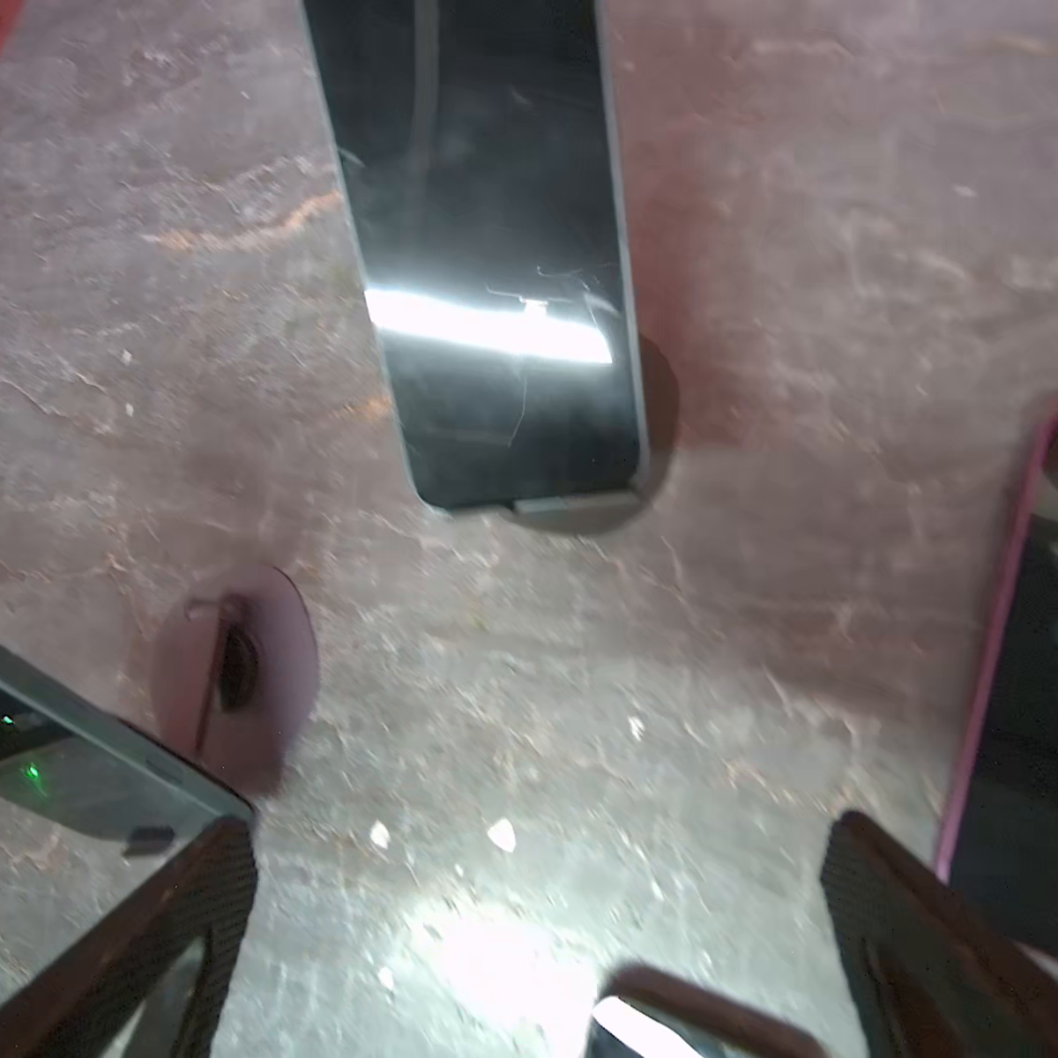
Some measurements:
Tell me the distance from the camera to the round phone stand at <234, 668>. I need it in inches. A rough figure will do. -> 10
